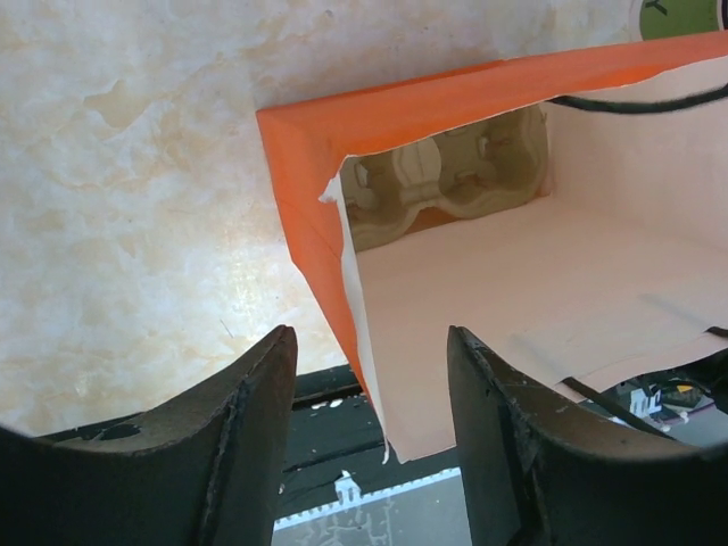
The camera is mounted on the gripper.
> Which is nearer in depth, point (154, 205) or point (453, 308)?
Point (453, 308)
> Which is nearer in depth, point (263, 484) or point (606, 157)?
Point (263, 484)
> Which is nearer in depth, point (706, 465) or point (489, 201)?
Point (706, 465)
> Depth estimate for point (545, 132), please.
0.412 m
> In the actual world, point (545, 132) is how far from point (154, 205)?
0.321 m
